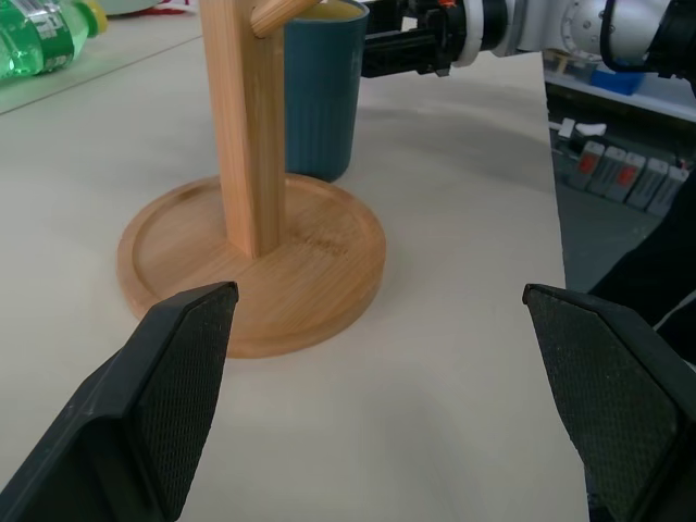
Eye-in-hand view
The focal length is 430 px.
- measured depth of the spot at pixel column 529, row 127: 38 cm
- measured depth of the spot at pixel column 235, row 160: 17 cm
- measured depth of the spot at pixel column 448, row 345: 19 cm
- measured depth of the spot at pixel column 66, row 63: 38 cm
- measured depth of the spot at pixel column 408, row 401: 16 cm
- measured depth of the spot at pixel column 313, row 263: 21 cm
